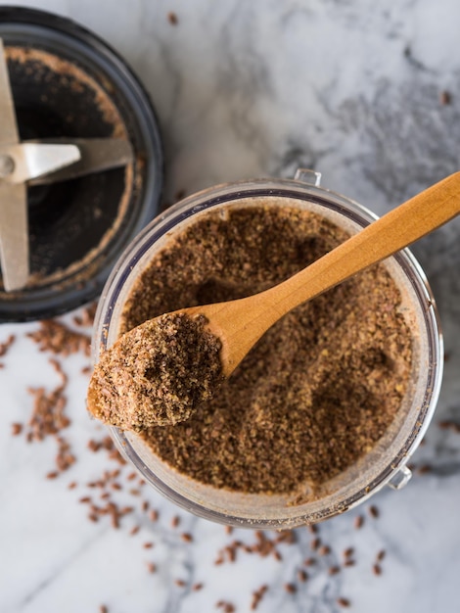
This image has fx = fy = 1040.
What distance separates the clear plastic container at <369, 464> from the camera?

11.1 inches

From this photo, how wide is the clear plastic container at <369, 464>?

3.7 inches

